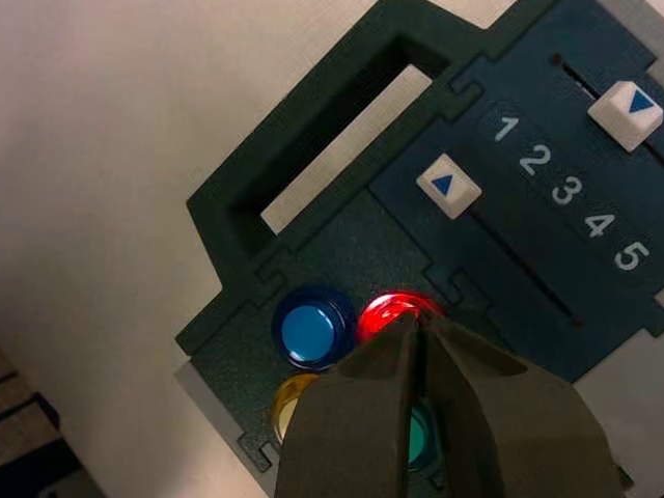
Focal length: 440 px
To pick up the button at (626, 111), how wide is it across in metres? Leave out the unit. 0.018
